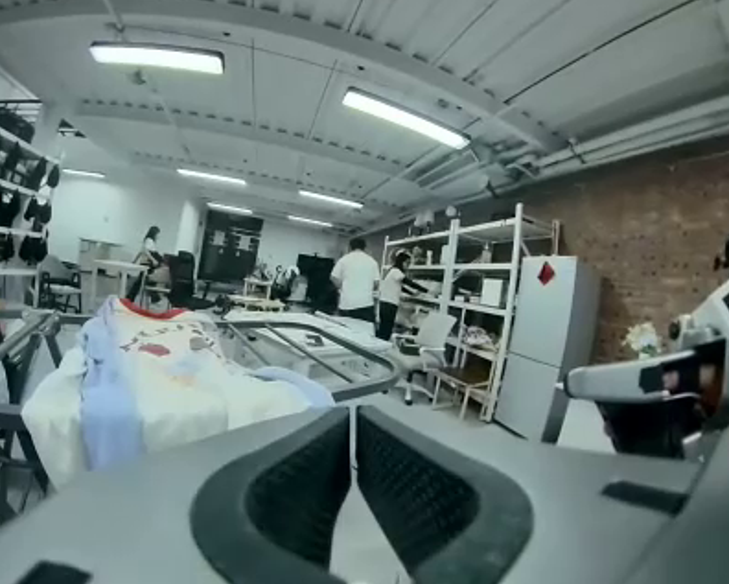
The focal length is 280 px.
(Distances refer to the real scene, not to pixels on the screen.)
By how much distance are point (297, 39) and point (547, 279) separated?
2678 mm

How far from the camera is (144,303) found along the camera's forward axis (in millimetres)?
3933

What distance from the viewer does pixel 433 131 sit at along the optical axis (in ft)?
7.342

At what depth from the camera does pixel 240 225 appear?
454.6cm

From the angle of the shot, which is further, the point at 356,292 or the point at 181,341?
the point at 356,292

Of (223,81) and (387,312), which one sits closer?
(223,81)

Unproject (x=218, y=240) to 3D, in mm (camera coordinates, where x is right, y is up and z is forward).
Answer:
(-2569, 884, 4435)

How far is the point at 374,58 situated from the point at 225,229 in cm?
383.5

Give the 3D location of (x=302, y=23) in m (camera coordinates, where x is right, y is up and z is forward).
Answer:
(-0.427, 1.949, 1.460)

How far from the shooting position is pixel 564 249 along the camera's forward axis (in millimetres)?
2523

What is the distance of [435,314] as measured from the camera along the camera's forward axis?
307.8cm

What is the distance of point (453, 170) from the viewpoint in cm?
321.6

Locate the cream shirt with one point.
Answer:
[170, 385]

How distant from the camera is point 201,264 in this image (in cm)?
439.2

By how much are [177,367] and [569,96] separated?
3.084 metres

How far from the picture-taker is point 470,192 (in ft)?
12.621

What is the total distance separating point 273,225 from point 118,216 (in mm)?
2833

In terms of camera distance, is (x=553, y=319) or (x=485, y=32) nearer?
(x=485, y=32)
